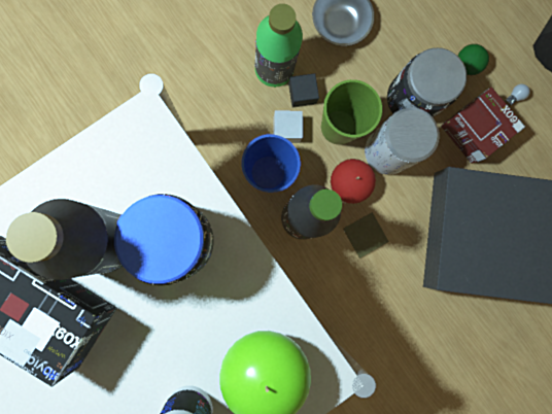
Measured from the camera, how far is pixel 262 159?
2.568ft

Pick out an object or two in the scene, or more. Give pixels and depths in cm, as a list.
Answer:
- box (19, 308): 43.6 cm
- bottle (277, 45): 65.6 cm

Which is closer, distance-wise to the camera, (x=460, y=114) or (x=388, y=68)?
(x=460, y=114)

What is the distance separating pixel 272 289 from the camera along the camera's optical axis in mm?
521

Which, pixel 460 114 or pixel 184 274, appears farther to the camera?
pixel 460 114

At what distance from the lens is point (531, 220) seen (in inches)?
29.11

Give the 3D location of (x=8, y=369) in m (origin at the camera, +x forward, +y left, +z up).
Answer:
(0.503, 0.238, -0.145)

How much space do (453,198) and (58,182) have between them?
1.581ft

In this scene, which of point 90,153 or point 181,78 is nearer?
point 90,153

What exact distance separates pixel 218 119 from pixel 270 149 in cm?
9.2

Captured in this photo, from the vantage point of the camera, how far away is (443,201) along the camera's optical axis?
0.744 m

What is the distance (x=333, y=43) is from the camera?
0.776 m

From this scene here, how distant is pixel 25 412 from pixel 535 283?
1.995ft

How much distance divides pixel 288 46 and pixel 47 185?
0.314 m

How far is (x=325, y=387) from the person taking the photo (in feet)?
1.696

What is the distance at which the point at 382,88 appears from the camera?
2.637 feet

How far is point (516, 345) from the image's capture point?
786 mm

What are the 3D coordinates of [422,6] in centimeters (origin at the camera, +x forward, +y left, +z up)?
(81.6, -21.1, 28.8)
